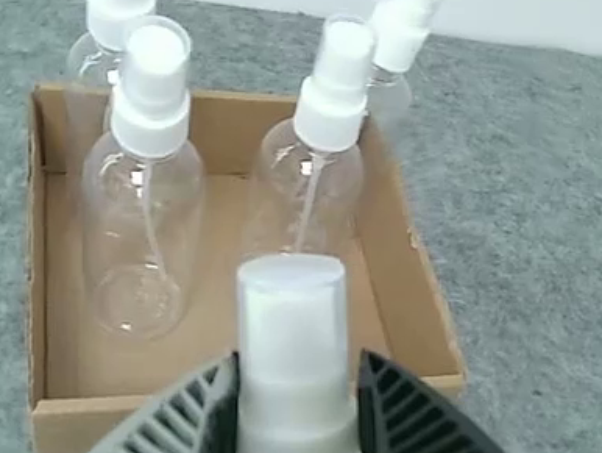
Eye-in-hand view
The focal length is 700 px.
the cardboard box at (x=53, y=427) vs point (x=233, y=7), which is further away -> point (x=233, y=7)
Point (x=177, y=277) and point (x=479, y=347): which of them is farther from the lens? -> point (x=479, y=347)
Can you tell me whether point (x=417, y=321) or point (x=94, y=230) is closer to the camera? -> point (x=94, y=230)
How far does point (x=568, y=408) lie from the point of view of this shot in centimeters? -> 33.1
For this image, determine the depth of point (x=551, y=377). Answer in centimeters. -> 34.2
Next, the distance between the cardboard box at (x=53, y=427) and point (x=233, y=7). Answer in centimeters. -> 33.3
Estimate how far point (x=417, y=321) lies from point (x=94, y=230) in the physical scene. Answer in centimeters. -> 14.0
